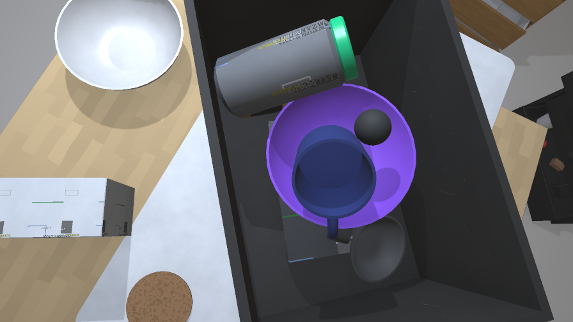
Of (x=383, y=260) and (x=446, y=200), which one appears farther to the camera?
(x=383, y=260)

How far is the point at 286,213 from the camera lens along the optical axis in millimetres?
488

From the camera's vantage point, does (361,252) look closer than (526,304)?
No

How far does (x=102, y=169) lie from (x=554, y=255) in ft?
5.80

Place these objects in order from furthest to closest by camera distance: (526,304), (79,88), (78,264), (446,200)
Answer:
(79,88) > (78,264) > (446,200) > (526,304)

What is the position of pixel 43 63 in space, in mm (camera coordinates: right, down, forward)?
(-1002, -403, 1408)

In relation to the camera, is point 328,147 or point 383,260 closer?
point 328,147

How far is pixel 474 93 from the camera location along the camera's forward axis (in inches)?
12.91

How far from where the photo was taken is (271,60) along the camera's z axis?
359mm

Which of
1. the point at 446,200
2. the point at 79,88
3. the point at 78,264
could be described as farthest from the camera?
the point at 79,88

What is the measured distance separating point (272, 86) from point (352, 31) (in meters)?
0.19

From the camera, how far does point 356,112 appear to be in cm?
43.9

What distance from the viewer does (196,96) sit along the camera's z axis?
52.8cm

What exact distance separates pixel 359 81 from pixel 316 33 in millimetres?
225

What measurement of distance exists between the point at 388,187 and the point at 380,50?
0.21 metres

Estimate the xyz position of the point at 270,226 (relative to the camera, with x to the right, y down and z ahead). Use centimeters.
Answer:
(-2.4, 9.5, 49.7)

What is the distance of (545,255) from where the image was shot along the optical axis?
57.60 inches

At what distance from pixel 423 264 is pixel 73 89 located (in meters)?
0.58

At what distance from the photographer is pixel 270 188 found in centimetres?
50.8

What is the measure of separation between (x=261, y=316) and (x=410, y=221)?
0.826ft

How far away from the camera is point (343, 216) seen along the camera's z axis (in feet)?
1.06

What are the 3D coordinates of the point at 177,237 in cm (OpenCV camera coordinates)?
(-15.5, 10.8, 48.3)

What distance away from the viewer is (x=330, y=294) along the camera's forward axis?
486 mm
